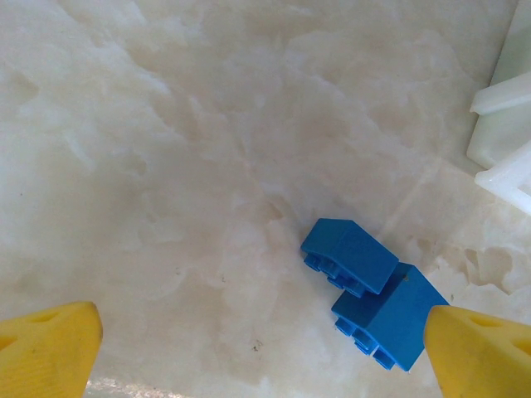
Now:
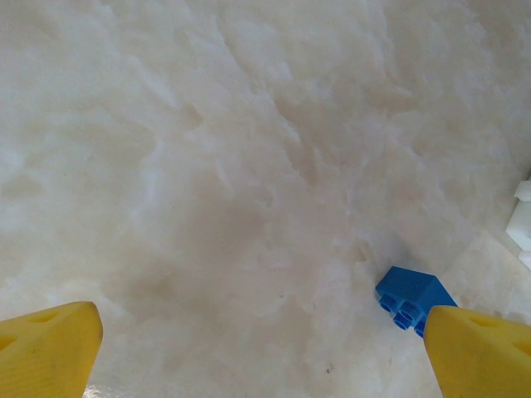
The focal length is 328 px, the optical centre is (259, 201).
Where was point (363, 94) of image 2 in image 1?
[245, 22]
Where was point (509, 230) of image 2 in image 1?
[470, 154]
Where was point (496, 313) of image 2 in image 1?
[469, 251]
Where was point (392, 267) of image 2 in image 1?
[320, 219]
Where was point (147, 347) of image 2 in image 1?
hidden
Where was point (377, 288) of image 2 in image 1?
[302, 246]
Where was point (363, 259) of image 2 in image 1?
[279, 215]
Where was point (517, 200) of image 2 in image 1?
[475, 115]
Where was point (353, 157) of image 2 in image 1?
[243, 100]
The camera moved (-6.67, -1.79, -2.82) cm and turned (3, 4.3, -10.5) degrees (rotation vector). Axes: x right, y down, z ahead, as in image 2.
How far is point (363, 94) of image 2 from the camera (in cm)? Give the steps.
In image 1: (245, 22)
Lens distortion: small
Without the rotation = (245, 22) rotated by (-3, -4.3, 10.5) degrees = (252, 41)
Disparity in x = 252 - 363 = -111 px
Pixels from centre = 252 - 259 = -7 px
Depth = (focal length * move right - pixels from centre * move ahead) / disparity = (328 * (-6.67) - (-7) * (-2.82)) / (-111) = (-2187.76 - 19.74) / (-111) = -2207.5 / (-111) = 19.9 cm
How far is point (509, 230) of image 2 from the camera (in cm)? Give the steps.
In image 1: (470, 154)
Lens distortion: small
Without the rotation = (470, 154) rotated by (-3, -4.3, 10.5) degrees = (439, 208)
Disparity in x = 439 - 509 = -70 px
Pixels from centre = 439 - 259 = 180 px
Depth = (focal length * move right - pixels from centre * move ahead) / disparity = (328 * (-6.67) - 180 * (-2.82)) / (-70) = (-2187.76 - (-507.6)) / (-70) = -1680.16 / (-70) = 24.0 cm
